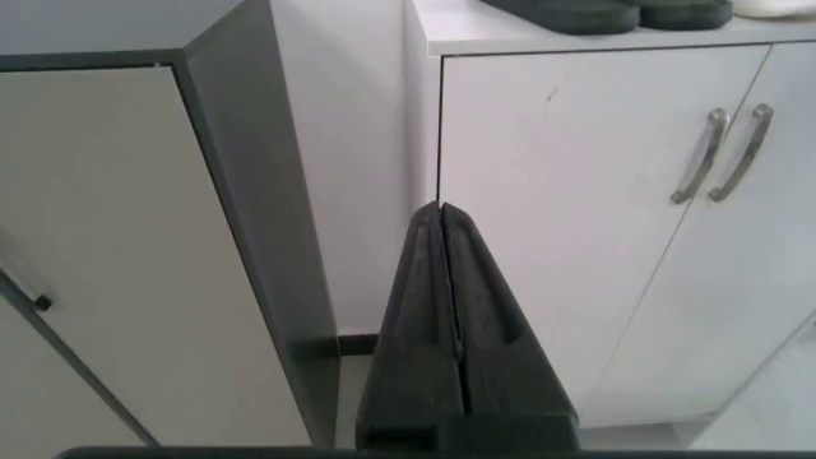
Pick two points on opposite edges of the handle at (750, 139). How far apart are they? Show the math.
True size ≈ 6.9 cm
Edge pixels: (717, 201), (769, 106)
Apparent size = √((769 − 717)² + (201 − 106)²) = 108 px
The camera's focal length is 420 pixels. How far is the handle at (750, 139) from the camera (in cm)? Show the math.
Distance = focal length × true size / apparent size = 420 × 6.9 / 108 = 26.8 cm
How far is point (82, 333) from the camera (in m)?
0.35
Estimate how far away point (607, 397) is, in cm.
48.0
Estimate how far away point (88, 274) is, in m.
0.31
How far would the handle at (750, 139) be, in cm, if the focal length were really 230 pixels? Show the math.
Distance = focal length × true size / apparent size = 230 × 6.9 / 108 = 14.7 cm
